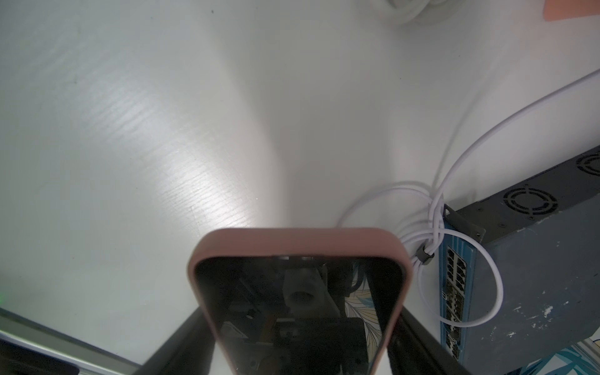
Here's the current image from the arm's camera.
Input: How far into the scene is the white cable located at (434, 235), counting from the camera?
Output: About 8 in
